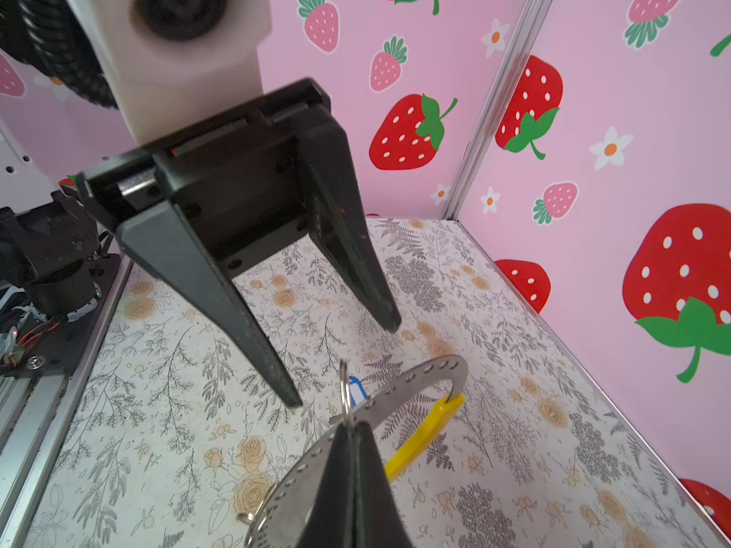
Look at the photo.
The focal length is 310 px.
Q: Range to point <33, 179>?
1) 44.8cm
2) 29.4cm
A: 2) 29.4cm
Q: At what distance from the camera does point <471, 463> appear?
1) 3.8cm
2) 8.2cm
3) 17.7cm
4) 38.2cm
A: 4) 38.2cm
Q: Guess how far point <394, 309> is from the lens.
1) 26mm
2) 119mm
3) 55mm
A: 2) 119mm
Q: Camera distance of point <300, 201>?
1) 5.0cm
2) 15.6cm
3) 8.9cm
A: 2) 15.6cm
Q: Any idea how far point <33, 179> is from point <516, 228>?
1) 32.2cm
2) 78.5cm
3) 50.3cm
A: 2) 78.5cm
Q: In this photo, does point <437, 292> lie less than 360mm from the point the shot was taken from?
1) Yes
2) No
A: 2) No
